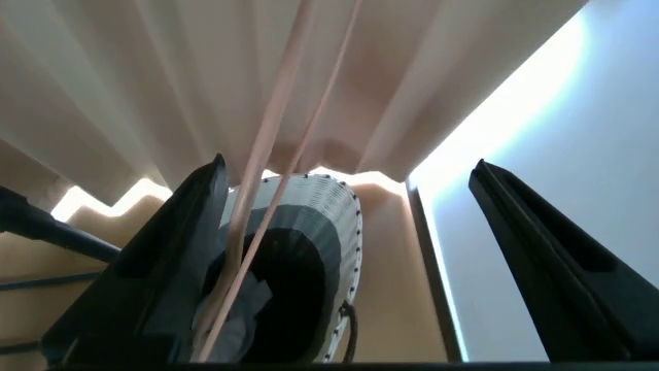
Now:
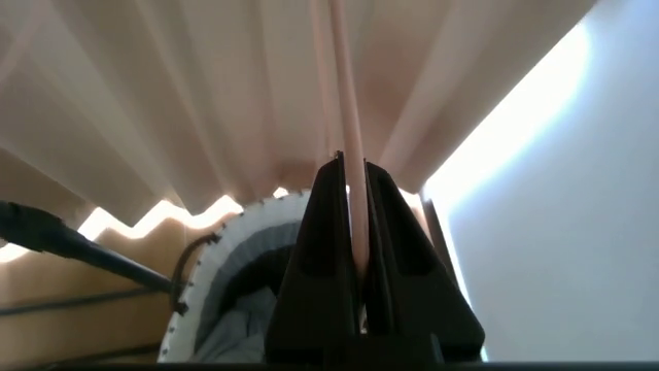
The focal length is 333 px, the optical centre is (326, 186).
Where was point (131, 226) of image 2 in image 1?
[109, 204]
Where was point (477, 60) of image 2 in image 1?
[471, 48]
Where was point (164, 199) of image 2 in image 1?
[144, 177]
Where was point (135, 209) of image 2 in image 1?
[114, 187]
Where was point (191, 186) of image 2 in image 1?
[173, 165]
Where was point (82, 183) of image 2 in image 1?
[57, 159]
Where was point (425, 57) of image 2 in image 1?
[420, 42]
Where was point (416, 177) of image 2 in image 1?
[403, 165]
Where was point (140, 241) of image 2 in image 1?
[117, 220]
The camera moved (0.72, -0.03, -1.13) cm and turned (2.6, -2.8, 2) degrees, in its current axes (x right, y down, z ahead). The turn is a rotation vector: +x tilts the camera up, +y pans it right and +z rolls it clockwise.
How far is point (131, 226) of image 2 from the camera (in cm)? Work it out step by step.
In image 1: (109, 204)
Lens distortion: small
Without the rotation = (109, 204) rotated by (-2.6, 2.8, -2) degrees = (132, 226)
Shift in x = 132 - 131 = 1 px, too small to triangulate
Estimated depth ≈ 95.8 cm
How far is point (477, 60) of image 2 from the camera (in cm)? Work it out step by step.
In image 1: (471, 48)
Lens distortion: small
Without the rotation = (471, 48) rotated by (-2.6, 2.8, -2) degrees = (483, 57)
Shift in x = 483 - 477 = 6 px, too small to triangulate
Estimated depth ≈ 62.8 cm
